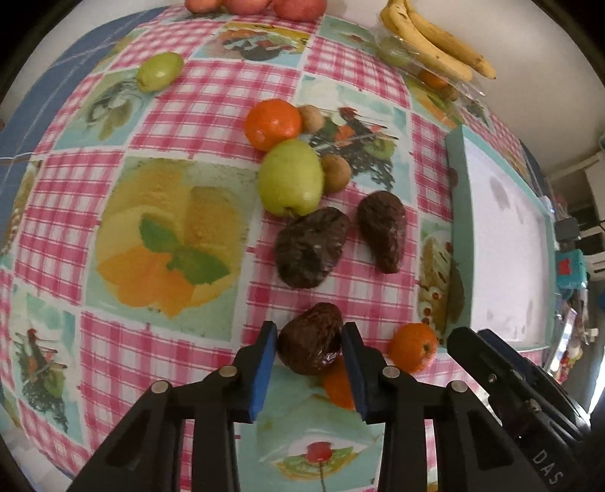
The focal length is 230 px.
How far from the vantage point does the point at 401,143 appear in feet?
0.62

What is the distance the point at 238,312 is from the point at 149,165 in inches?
4.90

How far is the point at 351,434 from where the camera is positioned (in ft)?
0.45

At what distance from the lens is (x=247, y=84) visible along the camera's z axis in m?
0.16

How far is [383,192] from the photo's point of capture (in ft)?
0.46

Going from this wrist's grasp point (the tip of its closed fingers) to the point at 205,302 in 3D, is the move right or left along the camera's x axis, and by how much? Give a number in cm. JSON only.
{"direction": "left", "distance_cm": 6.0}

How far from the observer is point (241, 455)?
4.49 inches

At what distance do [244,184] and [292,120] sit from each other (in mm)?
54

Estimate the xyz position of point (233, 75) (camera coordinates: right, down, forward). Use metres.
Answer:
(-0.067, -0.177, 0.154)

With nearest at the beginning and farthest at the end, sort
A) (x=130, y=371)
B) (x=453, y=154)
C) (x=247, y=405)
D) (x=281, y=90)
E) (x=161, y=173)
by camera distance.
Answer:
(x=247, y=405), (x=130, y=371), (x=161, y=173), (x=281, y=90), (x=453, y=154)

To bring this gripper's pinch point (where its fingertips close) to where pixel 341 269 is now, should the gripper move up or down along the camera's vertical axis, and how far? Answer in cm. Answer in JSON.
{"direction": "up", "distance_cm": 3.3}

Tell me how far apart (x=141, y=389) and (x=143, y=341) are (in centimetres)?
3.4

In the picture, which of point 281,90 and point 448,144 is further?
point 448,144

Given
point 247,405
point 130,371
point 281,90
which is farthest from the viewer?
point 281,90

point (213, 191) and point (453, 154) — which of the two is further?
point (453, 154)

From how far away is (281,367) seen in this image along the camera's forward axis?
0.14 m

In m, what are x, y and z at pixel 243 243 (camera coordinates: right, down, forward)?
(-0.039, -0.014, 0.141)

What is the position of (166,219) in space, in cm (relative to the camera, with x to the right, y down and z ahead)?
(-9.0, -3.0, 12.9)

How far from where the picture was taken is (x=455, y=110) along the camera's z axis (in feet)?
0.77

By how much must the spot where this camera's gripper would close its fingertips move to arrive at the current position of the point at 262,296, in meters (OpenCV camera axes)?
(-0.026, -0.016, 0.009)

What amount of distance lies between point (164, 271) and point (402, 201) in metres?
0.18

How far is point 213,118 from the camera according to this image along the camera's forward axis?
0.477ft

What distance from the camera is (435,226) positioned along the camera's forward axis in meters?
0.18

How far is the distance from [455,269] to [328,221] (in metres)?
0.12

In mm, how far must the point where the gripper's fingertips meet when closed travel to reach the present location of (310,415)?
65

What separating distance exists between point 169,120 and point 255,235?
0.412ft

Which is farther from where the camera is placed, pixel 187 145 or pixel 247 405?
pixel 187 145
